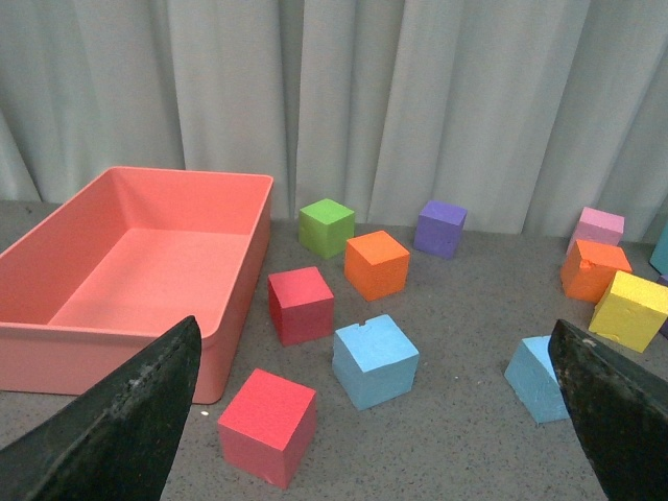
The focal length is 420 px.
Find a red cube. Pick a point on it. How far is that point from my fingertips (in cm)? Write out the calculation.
Where the fingertips would meet: pixel (375, 332), depth ≈ 10.2 cm
Red cube: pixel (300, 294), depth ≈ 45.4 cm
Forward = object depth - fingertip depth = 45.4 - 10.2 = 35.2 cm
Right of the fingertips ≈ -4.7 cm
Down from the fingertips ≈ 2.3 cm
Straight-line distance = √(forward² + right² + down²) = √(35.2² + (-4.7)² + 2.3²) = 35.6 cm
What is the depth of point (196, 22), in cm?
55.2
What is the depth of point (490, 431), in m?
0.395
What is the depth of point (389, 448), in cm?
37.6
